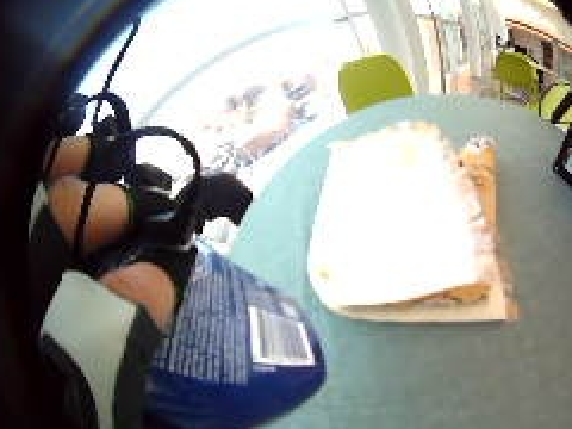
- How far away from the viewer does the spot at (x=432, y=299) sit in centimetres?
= 14.1
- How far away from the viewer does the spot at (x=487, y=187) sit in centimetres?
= 15.6
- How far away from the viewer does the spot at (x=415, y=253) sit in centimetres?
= 17.5
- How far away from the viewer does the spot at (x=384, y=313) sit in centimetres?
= 16.7
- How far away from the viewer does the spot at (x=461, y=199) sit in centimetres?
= 17.3
